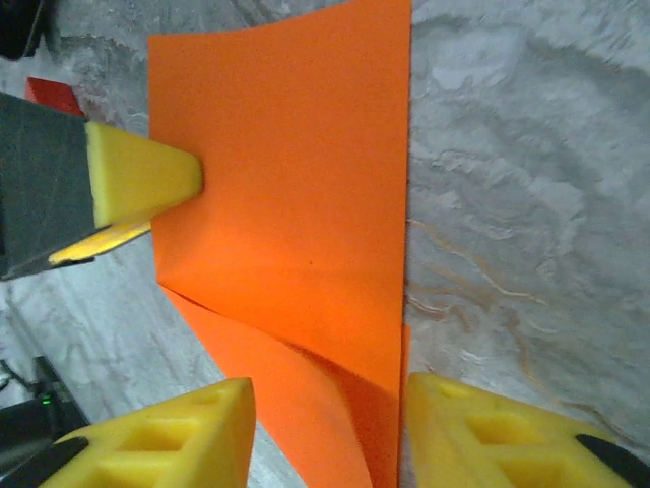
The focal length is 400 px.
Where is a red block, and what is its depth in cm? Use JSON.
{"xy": [53, 94], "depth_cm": 31.8}
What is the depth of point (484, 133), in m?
0.105
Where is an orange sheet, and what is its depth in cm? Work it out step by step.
Position in the image: (280, 264)
Endpoints: (279, 23), (279, 444)
Size in the image = 444 - 23 = 421 px
Real size ≈ 16.8 cm
Distance from the camera = focal length * real size / size in the image = 400 * 16.8 / 421 = 16.0 cm
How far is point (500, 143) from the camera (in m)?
0.103
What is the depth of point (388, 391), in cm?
12.9
